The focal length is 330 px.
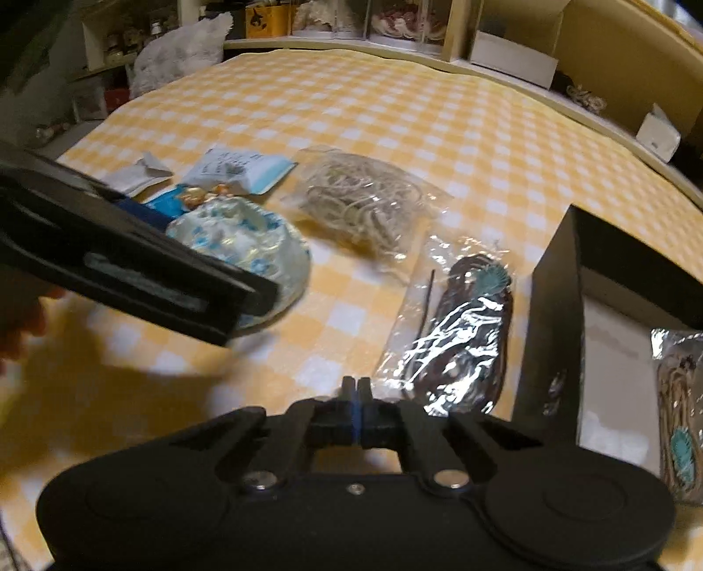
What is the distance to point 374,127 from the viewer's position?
31.7cm

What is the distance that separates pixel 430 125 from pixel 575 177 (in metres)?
0.189

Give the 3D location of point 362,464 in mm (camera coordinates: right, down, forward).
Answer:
(2, 79, 147)

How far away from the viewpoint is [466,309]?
19.7cm

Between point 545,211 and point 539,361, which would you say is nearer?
point 539,361

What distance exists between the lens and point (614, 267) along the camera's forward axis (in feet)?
0.616

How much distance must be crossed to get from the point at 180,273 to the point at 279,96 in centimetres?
36.4

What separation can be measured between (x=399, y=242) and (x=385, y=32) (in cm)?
58.5

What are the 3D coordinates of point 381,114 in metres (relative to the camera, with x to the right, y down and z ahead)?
(0.027, -0.224, 0.337)

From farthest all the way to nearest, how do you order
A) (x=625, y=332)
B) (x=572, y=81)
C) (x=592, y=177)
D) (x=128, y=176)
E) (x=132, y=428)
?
(x=572, y=81) → (x=592, y=177) → (x=128, y=176) → (x=625, y=332) → (x=132, y=428)

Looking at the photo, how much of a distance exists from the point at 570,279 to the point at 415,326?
95 mm

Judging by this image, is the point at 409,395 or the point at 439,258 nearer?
the point at 409,395

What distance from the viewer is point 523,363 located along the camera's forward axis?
18.0 centimetres

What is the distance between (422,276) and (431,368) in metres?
0.068

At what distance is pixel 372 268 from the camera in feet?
0.710

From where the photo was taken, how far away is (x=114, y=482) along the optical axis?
0.143 feet

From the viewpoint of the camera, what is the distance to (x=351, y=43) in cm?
50.6

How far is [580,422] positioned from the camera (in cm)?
9.4

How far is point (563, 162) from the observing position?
1.072ft

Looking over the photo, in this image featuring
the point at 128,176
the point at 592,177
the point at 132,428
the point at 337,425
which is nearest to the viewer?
the point at 337,425

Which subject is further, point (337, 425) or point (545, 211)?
point (545, 211)

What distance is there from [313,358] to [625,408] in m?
0.218

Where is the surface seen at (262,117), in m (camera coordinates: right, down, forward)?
(-0.109, -0.214, 0.316)
